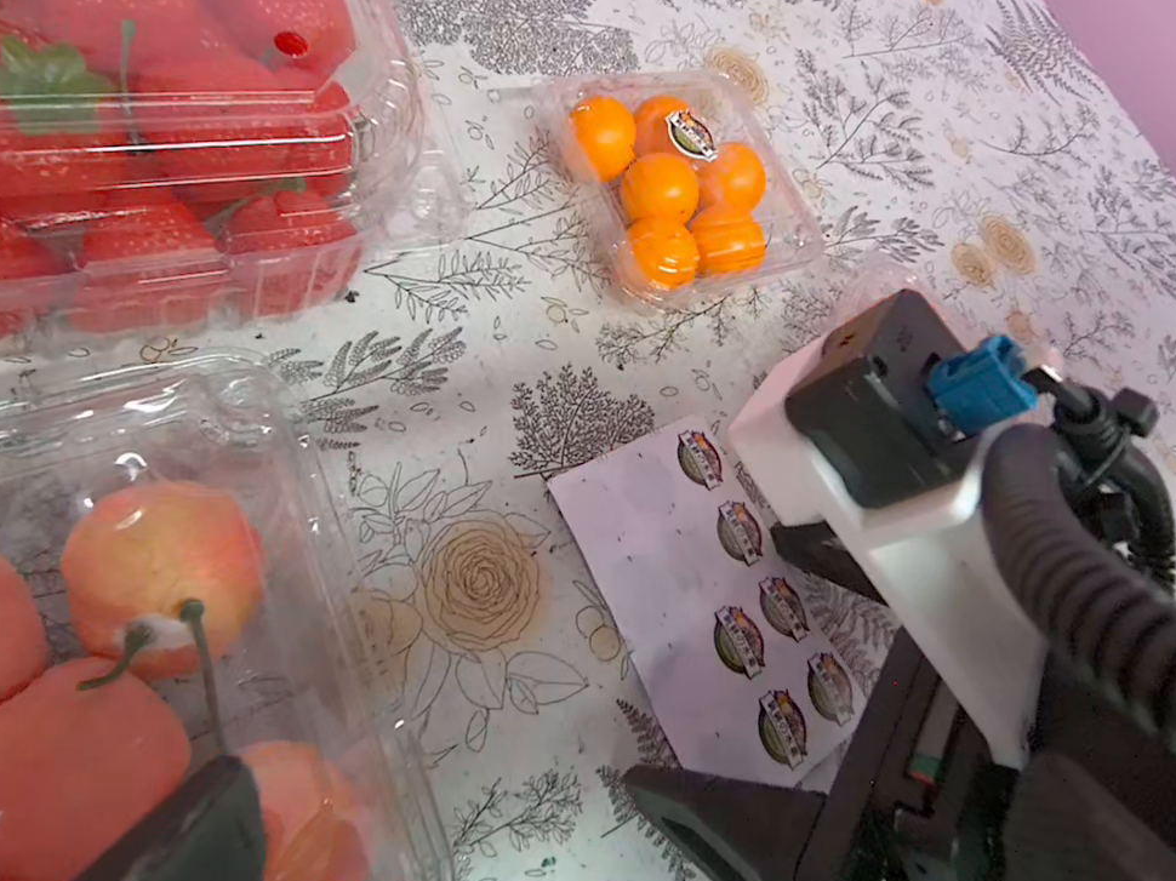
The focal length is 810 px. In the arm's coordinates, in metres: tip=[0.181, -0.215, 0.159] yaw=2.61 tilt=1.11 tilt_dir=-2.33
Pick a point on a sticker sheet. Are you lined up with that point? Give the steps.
Sticker sheet: pixel (752, 688)
Spot straight below the gripper: (404, 855)
Offset right in the image ≈ 0.105 m
Offset up in the image ≈ 0.047 m
Image right, in the arm's axes = (cos(yaw), sin(yaw)) = (cos(2.61), sin(2.61)) = (-0.862, 0.507)
Image up, in the arm's axes = (-sin(yaw), cos(yaw)) = (-0.507, -0.862)
Move = offset right * image right + offset up * image up = 0.105 * (-0.862, 0.507) + 0.047 * (-0.507, -0.862) = (-0.114, 0.013) m
Target = tip + move = (0.181, -0.215) + (-0.114, 0.013) = (0.067, -0.202) m
Length of the move = sqrt((-0.114)^2 + 0.013^2) = 0.115 m
Lined up (within 0.02 m)? 0.115 >= 0.02, so no
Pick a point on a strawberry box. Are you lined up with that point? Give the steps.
Strawberry box: pixel (64, 93)
Spot straight below the gripper: (404, 855)
Offset right in the image ≈ -0.119 m
Offset up in the image ≈ 0.146 m
Image right, in the arm's axes = (cos(yaw), sin(yaw)) = (cos(2.61), sin(2.61)) = (-0.862, 0.507)
Image up, in the arm's axes = (-sin(yaw), cos(yaw)) = (-0.507, -0.862)
Move = offset right * image right + offset up * image up = -0.119 * (-0.862, 0.507) + 0.146 * (-0.507, -0.862) = (0.029, -0.186) m
Target = tip + move = (0.181, -0.215) + (0.029, -0.186) = (0.210, -0.401) m
Length of the move = sqrt(0.029^2 + (-0.186)^2) = 0.188 m
Lined up (within 0.02 m)? 0.188 >= 0.02, so no
